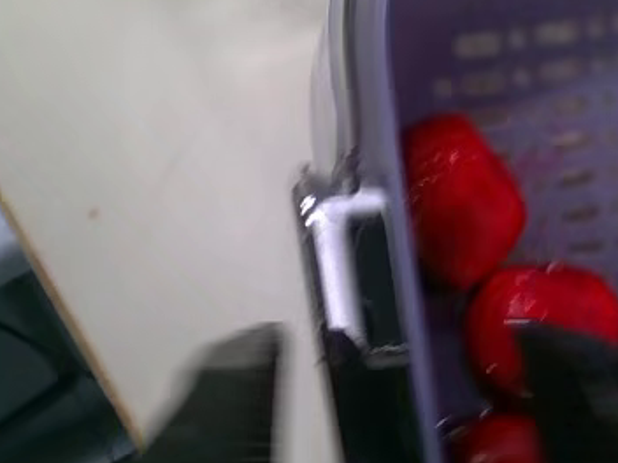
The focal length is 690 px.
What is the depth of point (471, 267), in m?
0.13
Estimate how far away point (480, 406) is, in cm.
13.8
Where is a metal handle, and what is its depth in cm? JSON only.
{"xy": [341, 225], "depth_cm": 8.7}
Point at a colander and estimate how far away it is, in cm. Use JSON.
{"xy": [613, 14], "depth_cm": 14.6}
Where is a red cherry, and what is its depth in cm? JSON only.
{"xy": [562, 295], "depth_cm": 12.4}
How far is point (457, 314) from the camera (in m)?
0.14
